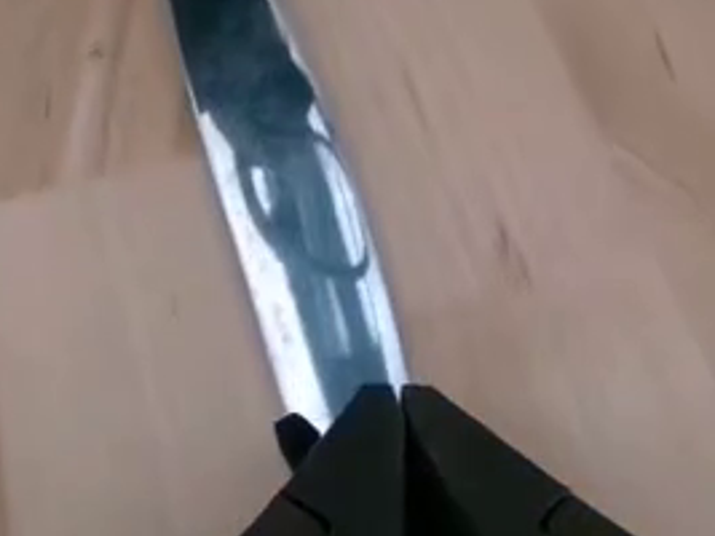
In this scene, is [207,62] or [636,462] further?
[207,62]

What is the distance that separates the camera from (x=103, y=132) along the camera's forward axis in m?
0.129

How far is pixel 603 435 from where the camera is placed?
4.44 inches

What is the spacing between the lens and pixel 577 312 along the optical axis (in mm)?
120

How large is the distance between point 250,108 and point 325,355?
40 millimetres

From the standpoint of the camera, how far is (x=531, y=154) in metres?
0.130

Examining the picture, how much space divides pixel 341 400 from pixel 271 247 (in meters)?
0.024

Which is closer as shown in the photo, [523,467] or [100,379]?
[523,467]

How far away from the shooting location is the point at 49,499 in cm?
10.8

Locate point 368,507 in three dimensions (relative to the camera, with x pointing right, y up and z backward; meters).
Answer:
(0.001, -0.020, -0.072)

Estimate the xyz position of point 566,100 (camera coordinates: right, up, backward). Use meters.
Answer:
(0.031, 0.025, -0.133)

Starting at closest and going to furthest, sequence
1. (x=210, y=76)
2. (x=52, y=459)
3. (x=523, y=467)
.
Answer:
(x=523, y=467) → (x=52, y=459) → (x=210, y=76)

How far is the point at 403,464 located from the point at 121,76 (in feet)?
0.266

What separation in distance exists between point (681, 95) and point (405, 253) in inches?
1.98

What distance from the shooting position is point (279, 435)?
0.364 ft

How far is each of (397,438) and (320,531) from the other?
22 millimetres

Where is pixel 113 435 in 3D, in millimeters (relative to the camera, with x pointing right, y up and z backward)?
(-32, -22, -111)

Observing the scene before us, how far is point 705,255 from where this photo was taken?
123mm

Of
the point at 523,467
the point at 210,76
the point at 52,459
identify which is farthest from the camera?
the point at 210,76

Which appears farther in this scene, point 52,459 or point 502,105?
point 502,105

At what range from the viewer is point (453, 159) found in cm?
12.9

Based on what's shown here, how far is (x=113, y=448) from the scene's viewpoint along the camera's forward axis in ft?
0.363
